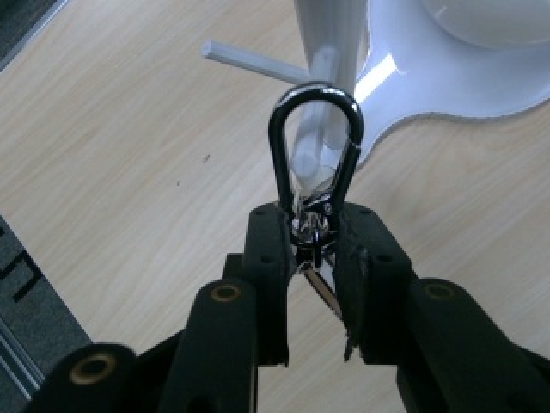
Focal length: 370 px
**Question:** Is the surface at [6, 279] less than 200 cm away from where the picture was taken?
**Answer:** Yes

